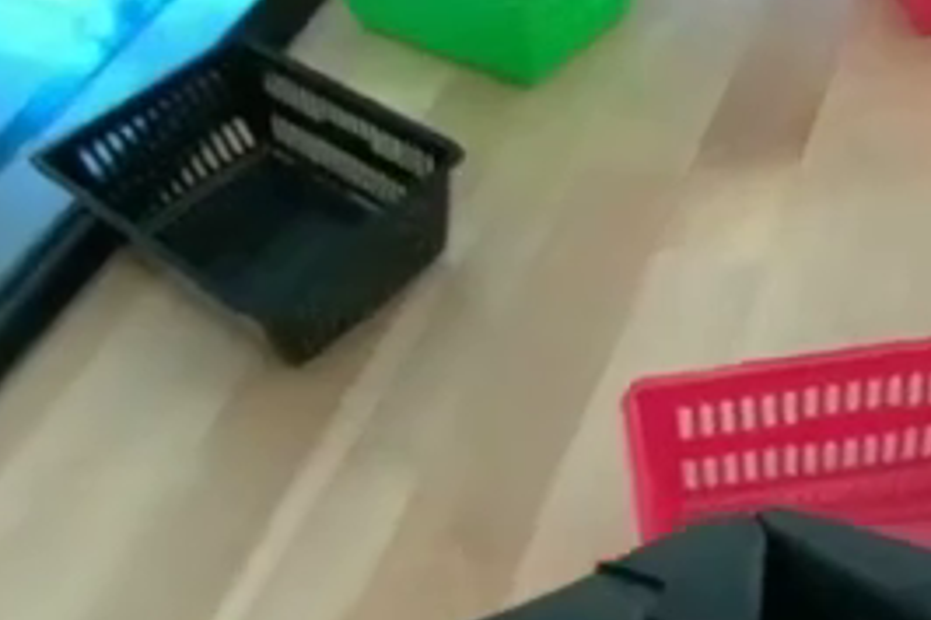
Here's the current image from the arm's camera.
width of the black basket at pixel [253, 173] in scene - 10.4 centimeters
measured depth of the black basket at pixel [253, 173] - 52.8 centimeters
